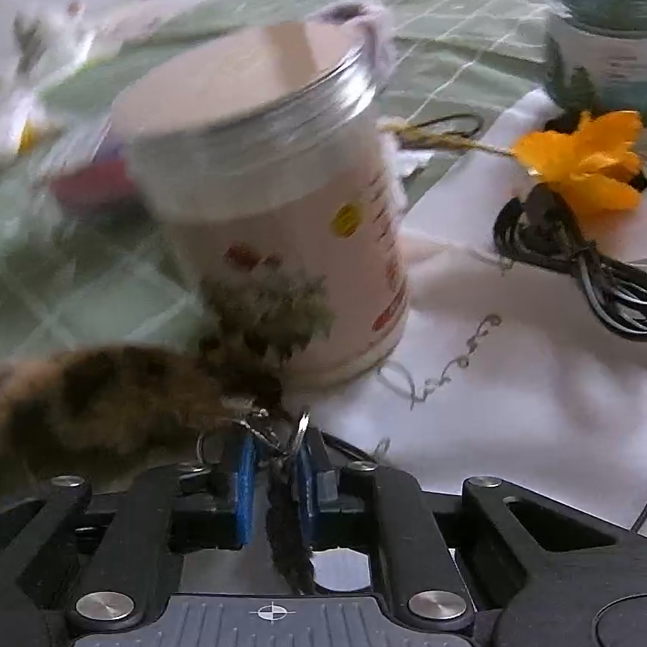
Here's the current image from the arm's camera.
Would shifting the brown furry toy to the left, in the camera's view, reduce its clearance from the tall jar seen at (253,143)?
No
If the goal is to get the brown furry toy nearer the photo's vertical midline, should I tap its left or right side?
Left
Suppose a laser rangefinder on the camera measures both. Which reflection returns later, the tall jar seen at (253,143) or the green-lidded jar seen at (617,48)?
The green-lidded jar
Which side of centre, right or left, is the only one the yellow flower seen at (592,163) is present in?
Right
After mirroring the image left-to-right, is the green-lidded jar seen at (617,48) on the right or left side?
Left
Which object has less sideways clearance from the picture's right border, the green-lidded jar seen at (617,48) or the tall jar seen at (253,143)?
The green-lidded jar
